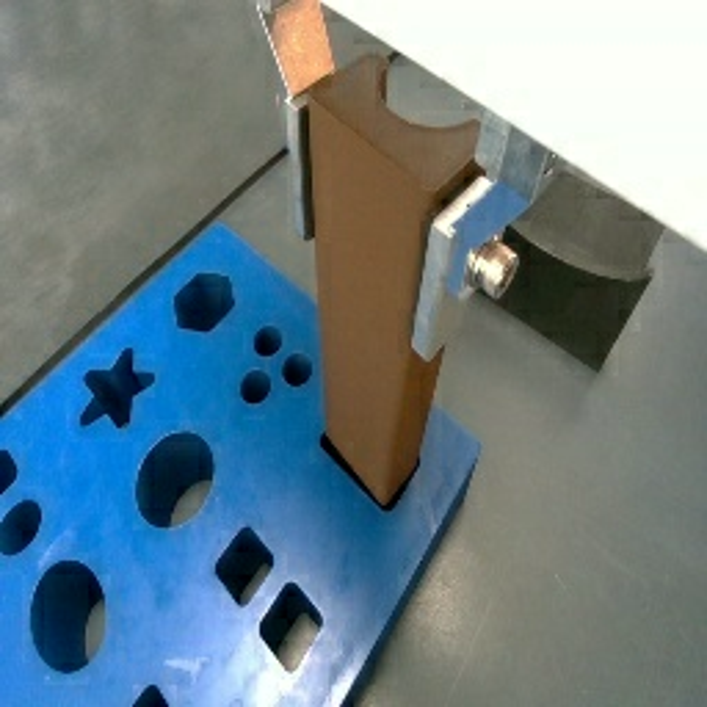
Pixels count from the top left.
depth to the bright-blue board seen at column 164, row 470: 10.3 in
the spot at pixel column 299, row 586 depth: 8.2 in
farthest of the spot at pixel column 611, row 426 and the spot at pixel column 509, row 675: The spot at pixel column 611, row 426
